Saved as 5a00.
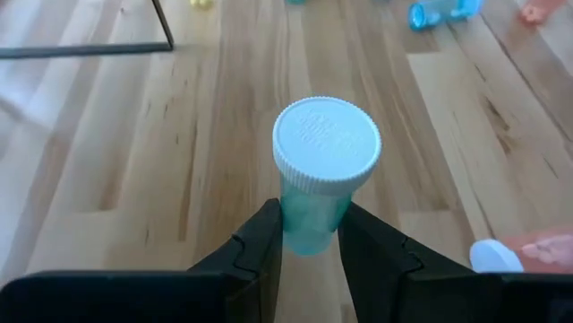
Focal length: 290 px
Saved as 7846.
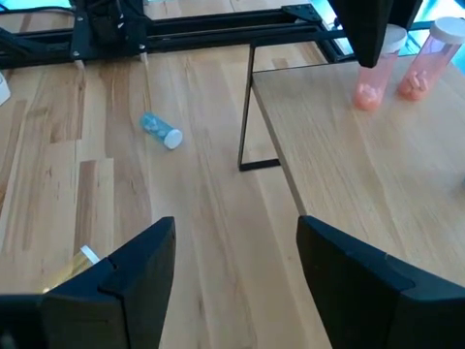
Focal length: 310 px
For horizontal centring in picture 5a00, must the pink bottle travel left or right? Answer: left
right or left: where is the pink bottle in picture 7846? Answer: right
